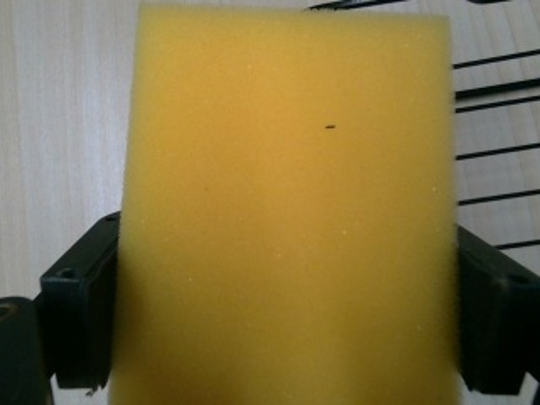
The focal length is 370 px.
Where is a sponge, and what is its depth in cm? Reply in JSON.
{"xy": [287, 210], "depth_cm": 7.0}
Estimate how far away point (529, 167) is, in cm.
16.6
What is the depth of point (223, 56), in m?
0.072
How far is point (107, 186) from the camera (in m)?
0.183
